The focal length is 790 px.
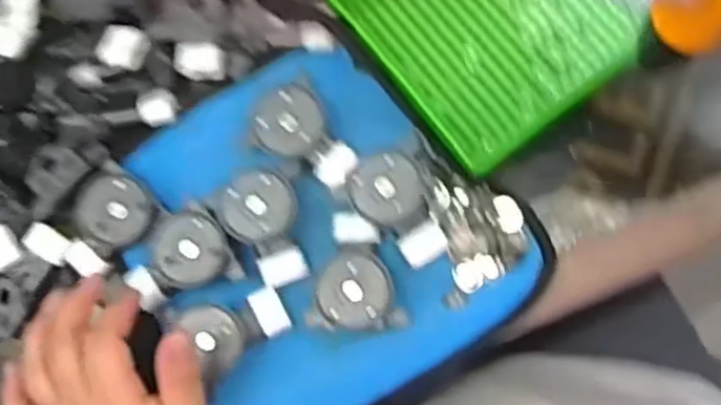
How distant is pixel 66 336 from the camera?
40.2 cm

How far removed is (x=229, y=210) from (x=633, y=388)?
280 mm

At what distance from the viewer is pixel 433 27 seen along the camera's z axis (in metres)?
0.46

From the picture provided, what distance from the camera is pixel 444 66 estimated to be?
0.46m

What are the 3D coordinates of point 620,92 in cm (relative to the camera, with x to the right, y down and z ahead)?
(14.7, -6.2, 44.7)

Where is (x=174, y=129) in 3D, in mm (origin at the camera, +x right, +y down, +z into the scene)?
(-114, -45, 481)

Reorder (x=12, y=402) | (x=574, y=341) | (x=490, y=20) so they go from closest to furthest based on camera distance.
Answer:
(x=12, y=402) < (x=490, y=20) < (x=574, y=341)

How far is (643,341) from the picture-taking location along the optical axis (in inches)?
25.53

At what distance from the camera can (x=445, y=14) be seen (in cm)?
46.2

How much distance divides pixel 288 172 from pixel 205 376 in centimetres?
12.2

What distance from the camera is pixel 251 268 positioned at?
17.47 inches

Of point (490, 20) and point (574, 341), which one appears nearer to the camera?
point (490, 20)

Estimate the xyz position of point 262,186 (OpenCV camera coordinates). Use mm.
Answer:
(-55, -9, 444)

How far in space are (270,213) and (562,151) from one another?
169 millimetres

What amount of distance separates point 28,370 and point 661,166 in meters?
0.36

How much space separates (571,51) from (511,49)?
3.3 cm

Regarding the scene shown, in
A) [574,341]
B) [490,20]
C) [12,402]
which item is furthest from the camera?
[574,341]

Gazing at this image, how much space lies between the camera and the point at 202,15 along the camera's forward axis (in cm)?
45.8

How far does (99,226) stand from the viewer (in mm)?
451

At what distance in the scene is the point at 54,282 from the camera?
0.46m

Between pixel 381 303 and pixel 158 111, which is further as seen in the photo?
pixel 158 111

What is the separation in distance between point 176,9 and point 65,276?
170 mm
